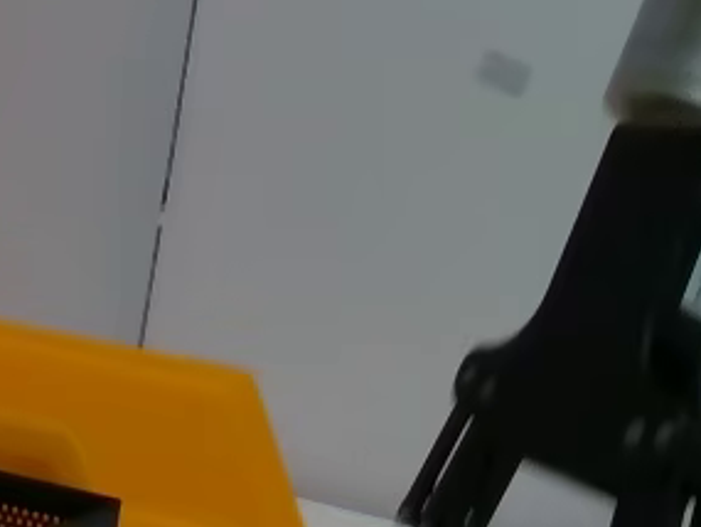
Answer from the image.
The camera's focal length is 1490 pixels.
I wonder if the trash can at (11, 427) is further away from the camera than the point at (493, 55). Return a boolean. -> False
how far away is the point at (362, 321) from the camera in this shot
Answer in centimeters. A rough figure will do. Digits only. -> 88
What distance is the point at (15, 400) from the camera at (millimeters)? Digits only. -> 600
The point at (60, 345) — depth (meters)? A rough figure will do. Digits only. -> 0.60
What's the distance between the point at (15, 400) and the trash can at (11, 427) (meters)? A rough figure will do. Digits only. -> 0.15
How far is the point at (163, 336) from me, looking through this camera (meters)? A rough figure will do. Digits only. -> 0.93
